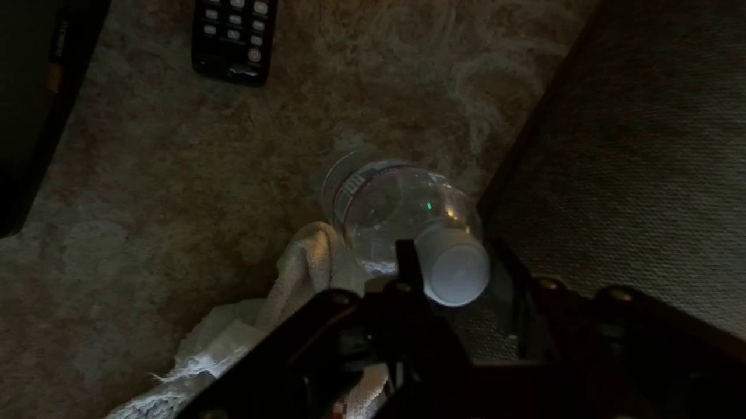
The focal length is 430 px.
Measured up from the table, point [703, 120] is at 4.7 inches.
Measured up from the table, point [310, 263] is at 2.0 inches.
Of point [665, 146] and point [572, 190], point [665, 146] is higher.
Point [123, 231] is 0.0 inches above the table.
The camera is 12.9 inches above the table.
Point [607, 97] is 2.6 inches above the table.
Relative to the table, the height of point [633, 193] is 4.3 inches.
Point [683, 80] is 4.0 inches above the table.
